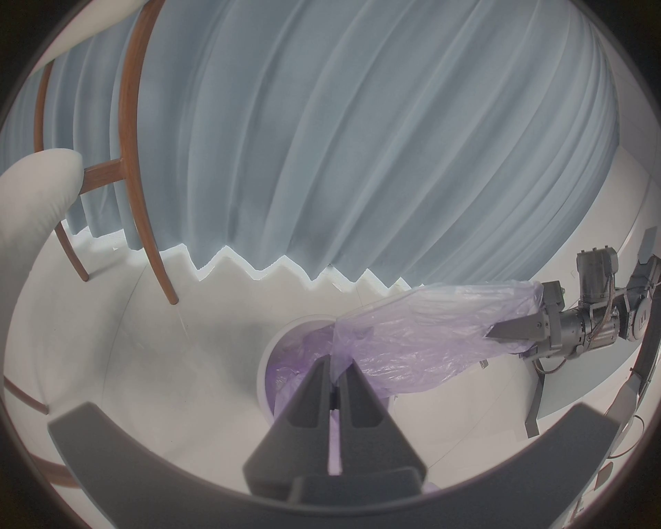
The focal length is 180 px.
Looking at this photo, would you say the point at (274, 327) is nearer to the camera than the point at (201, 149)? (yes/no)
no
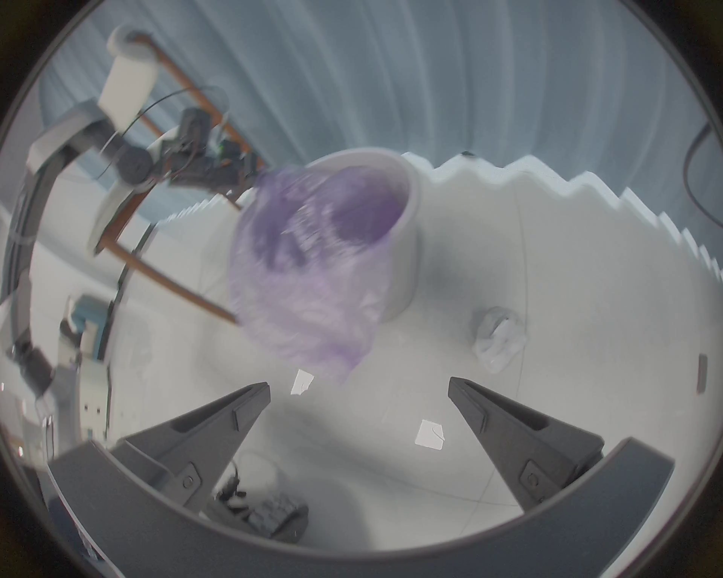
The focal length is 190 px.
Looking at this photo, would you say the point at (506, 226) is nearer to the camera than the point at (214, 237)? (yes/no)
yes
